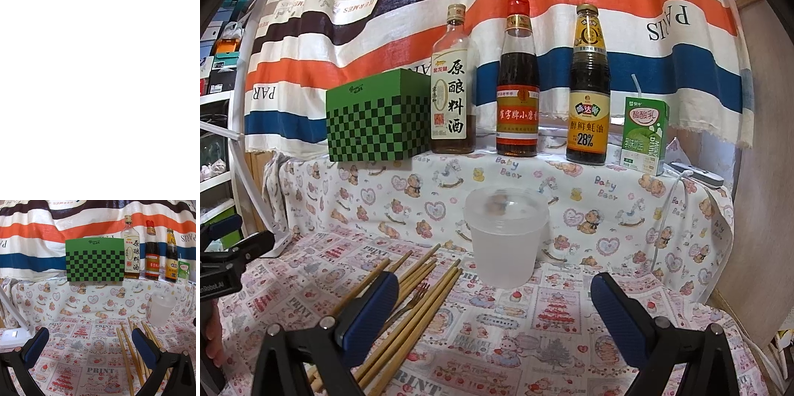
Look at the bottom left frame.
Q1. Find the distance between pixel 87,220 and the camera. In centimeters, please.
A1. 27.4

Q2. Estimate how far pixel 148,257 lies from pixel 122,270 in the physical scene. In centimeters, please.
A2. 15.2

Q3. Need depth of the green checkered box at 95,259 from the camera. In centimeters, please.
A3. 26.5

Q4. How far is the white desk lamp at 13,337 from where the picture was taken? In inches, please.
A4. 7.5

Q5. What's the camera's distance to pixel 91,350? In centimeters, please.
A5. 21.1

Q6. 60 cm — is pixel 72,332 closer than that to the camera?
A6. Yes

